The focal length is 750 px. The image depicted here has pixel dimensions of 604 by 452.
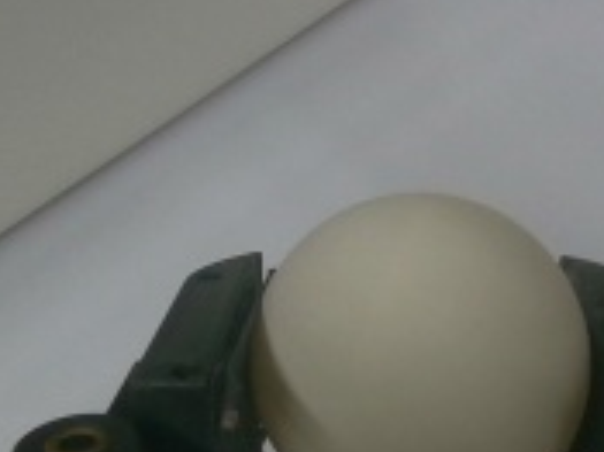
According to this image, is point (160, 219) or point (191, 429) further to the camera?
point (160, 219)

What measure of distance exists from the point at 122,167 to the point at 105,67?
0.151 feet

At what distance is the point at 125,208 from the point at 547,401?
0.698 feet

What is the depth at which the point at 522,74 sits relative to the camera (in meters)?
0.279

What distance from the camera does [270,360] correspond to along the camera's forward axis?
86 mm

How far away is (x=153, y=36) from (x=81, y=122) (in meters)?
0.037

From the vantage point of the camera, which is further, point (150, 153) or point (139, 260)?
point (150, 153)

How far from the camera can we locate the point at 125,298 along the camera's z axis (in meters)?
0.250

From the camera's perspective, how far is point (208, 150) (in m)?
0.280

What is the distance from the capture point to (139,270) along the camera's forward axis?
0.255 meters

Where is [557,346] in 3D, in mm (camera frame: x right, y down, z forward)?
(28, 13, 79)

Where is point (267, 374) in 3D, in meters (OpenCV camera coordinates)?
(-0.004, 0.017, 0.086)

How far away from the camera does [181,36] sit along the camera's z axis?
0.846 feet

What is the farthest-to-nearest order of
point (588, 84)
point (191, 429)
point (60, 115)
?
point (588, 84) → point (60, 115) → point (191, 429)

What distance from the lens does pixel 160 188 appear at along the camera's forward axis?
0.274m

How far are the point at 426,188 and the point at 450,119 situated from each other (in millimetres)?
32

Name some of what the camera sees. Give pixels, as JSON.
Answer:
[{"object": "cream ball", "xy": [419, 360]}]

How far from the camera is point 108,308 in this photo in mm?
249
